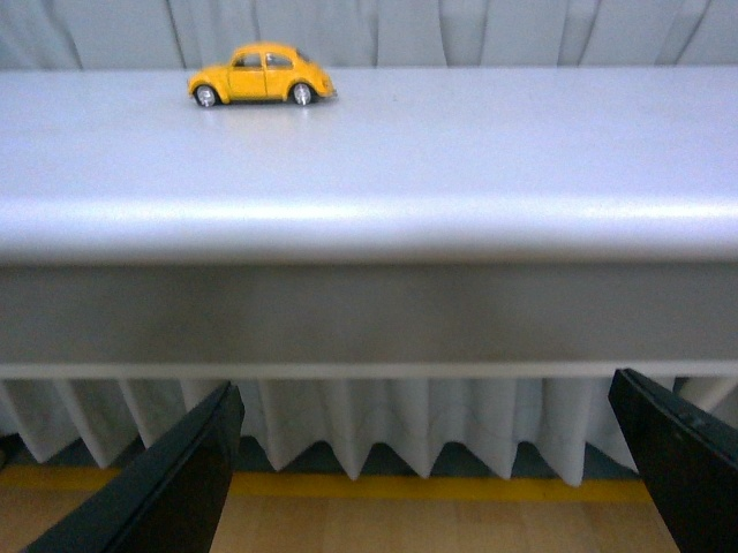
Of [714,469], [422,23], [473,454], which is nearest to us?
[714,469]

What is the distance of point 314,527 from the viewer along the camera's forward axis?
0.816 m

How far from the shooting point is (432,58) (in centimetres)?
53.2

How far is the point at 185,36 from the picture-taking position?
536mm

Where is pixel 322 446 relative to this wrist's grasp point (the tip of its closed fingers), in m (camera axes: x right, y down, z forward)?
(-0.101, 0.304, 0.809)

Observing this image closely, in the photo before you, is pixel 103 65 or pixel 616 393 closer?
pixel 616 393

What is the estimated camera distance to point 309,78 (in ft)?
1.153

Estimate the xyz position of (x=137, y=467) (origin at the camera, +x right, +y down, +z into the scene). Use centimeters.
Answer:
(-3.8, 3.0, 7.4)

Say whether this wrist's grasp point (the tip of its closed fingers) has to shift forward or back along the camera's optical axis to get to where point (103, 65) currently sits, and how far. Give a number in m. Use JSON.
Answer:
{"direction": "forward", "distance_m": 0.461}

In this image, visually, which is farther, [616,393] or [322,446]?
[322,446]

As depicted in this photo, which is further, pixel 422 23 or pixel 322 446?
pixel 322 446

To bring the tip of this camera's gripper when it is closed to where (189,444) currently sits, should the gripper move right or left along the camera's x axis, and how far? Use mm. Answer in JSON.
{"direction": "left", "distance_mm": 39}

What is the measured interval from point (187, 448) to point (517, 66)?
60.1 centimetres

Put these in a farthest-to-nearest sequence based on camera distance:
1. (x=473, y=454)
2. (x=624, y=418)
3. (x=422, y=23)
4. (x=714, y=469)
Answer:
(x=473, y=454)
(x=422, y=23)
(x=624, y=418)
(x=714, y=469)

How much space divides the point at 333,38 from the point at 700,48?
0.433 metres

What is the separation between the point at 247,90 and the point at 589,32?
0.410m

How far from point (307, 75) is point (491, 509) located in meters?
0.799

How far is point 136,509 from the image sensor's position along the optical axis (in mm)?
66

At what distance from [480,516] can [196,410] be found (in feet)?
2.862

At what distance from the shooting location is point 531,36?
0.550 m

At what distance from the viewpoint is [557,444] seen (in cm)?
85.4

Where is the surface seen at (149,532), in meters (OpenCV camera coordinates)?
(-0.033, 0.038, 0.068)

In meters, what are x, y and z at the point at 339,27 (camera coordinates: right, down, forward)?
(-0.034, -0.294, 0.526)

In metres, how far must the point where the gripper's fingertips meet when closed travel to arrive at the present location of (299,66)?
0.327

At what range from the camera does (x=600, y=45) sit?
0.528m

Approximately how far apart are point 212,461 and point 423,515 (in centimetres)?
85.1

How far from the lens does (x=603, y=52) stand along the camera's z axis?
1.745 ft
